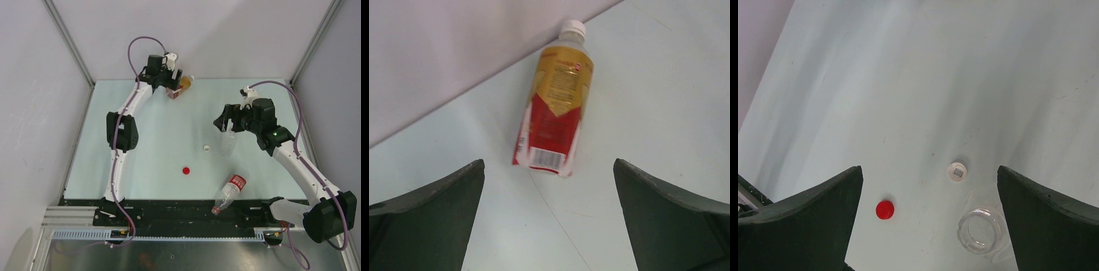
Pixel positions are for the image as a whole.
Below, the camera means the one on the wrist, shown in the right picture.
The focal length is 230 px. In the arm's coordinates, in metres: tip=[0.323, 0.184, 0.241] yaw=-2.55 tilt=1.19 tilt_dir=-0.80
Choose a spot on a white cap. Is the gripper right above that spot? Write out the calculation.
White cap: at (957, 171)
Where the gripper would land: (991, 191)
Error right in the image ≈ -0.051 m
Error up in the image ≈ 0.032 m
Image right, in the arm's axes = (cos(yaw), sin(yaw)) = (cos(-2.55), sin(-2.55)) = (-0.830, -0.558)
Image up, in the arm's axes = (-sin(yaw), cos(yaw)) = (0.558, -0.830)
Move = error right × image right + error up × image up = -0.051 × (-0.830, -0.558) + 0.032 × (0.558, -0.830) = (0.060, 0.002) m
New position = tip + move = (0.323, 0.184) + (0.060, 0.002) = (0.383, 0.186) m
Length of the move = √(0.060² + 0.002²) = 0.060 m
Lined up (within 0.02 m)? 0.060 ≥ 0.02, so no
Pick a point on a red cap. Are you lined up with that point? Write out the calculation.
Red cap: at (885, 209)
Where the gripper would land: (991, 191)
Error right in the image ≈ -0.183 m
Error up in the image ≈ -0.027 m
Image right, in the arm's axes = (cos(yaw), sin(yaw)) = (cos(-2.55), sin(-2.55)) = (-0.830, -0.558)
Image up, in the arm's axes = (-sin(yaw), cos(yaw)) = (0.558, -0.830)
Move = error right × image right + error up × image up = -0.183 × (-0.830, -0.558) + (-0.027) × (0.558, -0.830) = (0.137, 0.125) m
New position = tip + move = (0.323, 0.184) + (0.137, 0.125) = (0.460, 0.309) m
Length of the move = √(0.137² + 0.125²) = 0.185 m
Lined up (within 0.02 m)? 0.185 ≥ 0.02, so no
